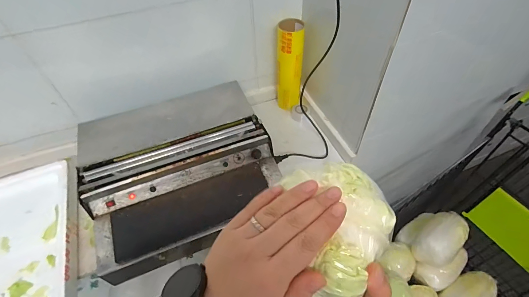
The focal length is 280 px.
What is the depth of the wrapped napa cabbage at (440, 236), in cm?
94.1
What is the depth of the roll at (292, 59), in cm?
93.6
